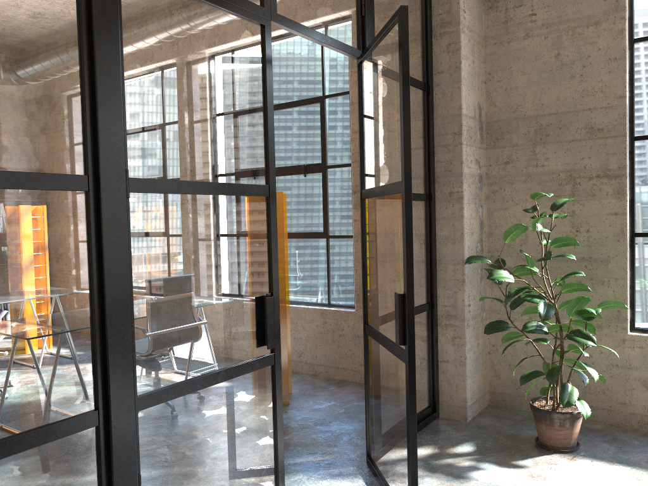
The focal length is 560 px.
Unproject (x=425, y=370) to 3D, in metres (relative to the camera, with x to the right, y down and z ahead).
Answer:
(0.70, 0.88, 3.86)

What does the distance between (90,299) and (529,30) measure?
347cm

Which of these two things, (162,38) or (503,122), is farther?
(503,122)

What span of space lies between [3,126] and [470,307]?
311 cm

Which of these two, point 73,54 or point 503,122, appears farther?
point 503,122

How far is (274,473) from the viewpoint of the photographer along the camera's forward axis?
2550mm

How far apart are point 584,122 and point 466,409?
2.09 metres

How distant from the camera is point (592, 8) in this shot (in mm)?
3683

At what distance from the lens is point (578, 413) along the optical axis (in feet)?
10.8

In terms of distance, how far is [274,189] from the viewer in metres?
2.52

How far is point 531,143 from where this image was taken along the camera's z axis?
155 inches

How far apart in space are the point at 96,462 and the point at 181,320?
0.55 m

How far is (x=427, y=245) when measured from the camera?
3.88 metres

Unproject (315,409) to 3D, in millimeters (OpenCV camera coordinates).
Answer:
(-64, 1246, 4193)

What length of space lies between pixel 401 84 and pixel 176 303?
50.9 inches

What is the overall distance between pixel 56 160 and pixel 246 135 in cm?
86

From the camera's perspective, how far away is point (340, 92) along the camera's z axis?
4.92 metres

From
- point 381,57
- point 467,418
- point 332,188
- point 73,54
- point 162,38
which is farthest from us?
point 332,188

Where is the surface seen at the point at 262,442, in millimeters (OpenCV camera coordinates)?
(-273, 879, 2480)

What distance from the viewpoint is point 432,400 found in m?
3.93

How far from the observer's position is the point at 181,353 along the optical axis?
2105 mm

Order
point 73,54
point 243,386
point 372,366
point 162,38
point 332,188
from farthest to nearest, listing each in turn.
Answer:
point 332,188 → point 372,366 → point 243,386 → point 162,38 → point 73,54

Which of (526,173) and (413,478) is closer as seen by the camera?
(413,478)
